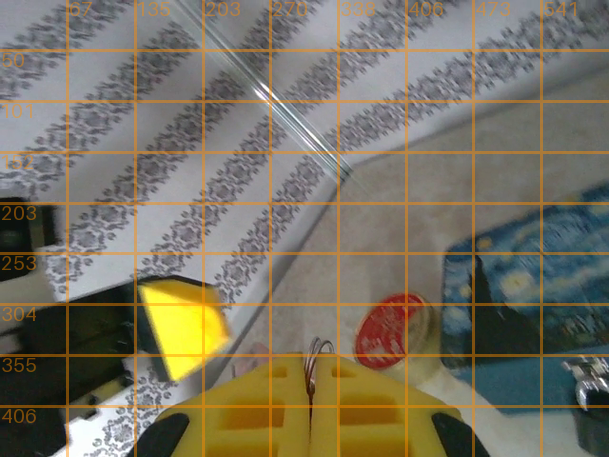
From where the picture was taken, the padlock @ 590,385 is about 22.3 centimeters away.
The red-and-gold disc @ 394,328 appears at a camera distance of 38.5 centimeters.
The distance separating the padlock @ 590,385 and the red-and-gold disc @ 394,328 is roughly 18.1 centimeters.
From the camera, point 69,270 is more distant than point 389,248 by 9.0 centimeters.
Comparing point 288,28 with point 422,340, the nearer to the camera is point 422,340.
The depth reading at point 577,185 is 38.2 centimeters.
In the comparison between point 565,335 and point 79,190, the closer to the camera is point 565,335.
